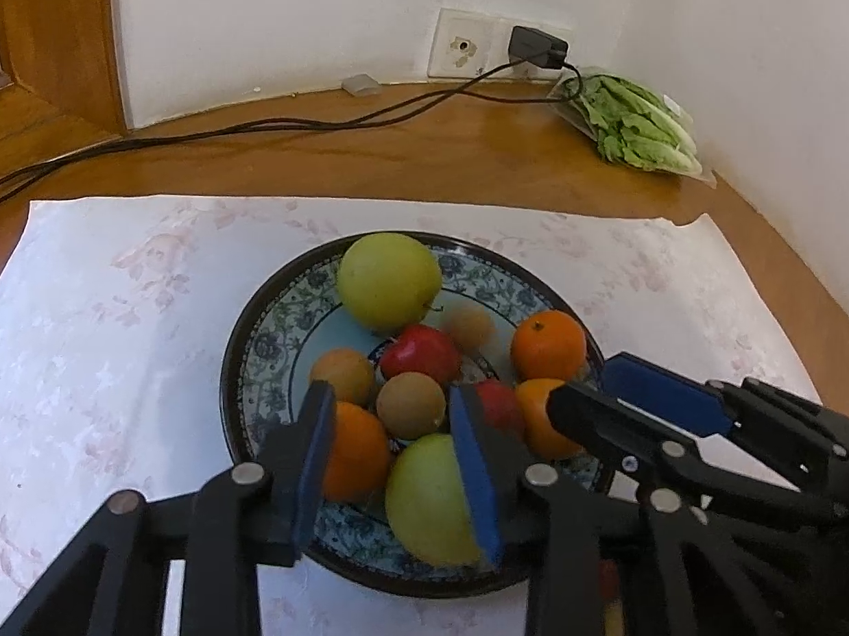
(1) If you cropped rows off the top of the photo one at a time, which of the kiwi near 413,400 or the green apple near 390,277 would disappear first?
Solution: the green apple
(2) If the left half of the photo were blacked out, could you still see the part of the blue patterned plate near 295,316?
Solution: no
